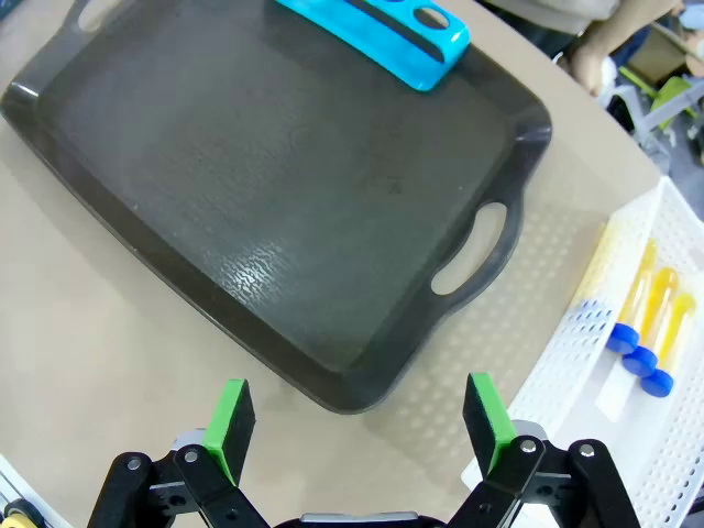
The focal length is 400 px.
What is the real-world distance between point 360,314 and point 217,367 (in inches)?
3.99

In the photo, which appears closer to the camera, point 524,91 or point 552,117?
point 524,91

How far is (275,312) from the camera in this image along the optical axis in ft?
0.834

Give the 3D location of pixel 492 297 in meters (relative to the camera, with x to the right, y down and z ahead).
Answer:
(0.103, 0.020, 0.283)

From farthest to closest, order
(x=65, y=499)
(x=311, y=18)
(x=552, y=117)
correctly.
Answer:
(x=552, y=117)
(x=311, y=18)
(x=65, y=499)

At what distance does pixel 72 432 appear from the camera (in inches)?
8.72

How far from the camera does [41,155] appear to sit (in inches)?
8.38

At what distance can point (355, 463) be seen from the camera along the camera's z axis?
0.251 metres

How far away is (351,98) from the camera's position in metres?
0.285

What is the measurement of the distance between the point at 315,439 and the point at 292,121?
22.2 centimetres

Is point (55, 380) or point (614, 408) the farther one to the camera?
point (614, 408)

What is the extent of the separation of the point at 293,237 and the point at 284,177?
4.2 cm

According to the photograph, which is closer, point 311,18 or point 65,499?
point 65,499

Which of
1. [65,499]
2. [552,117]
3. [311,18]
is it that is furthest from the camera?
[552,117]

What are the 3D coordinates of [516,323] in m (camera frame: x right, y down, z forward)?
(0.123, 0.040, 0.283)

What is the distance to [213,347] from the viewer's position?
0.249 metres

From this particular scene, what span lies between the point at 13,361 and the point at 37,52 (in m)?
0.257

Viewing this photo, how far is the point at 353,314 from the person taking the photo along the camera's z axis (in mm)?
263

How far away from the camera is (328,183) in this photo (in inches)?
10.72

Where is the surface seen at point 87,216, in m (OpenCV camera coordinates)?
(-0.194, -0.040, 0.246)

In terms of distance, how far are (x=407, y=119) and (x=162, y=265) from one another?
0.204 meters

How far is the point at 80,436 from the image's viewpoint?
0.730 feet

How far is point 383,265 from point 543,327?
0.137m
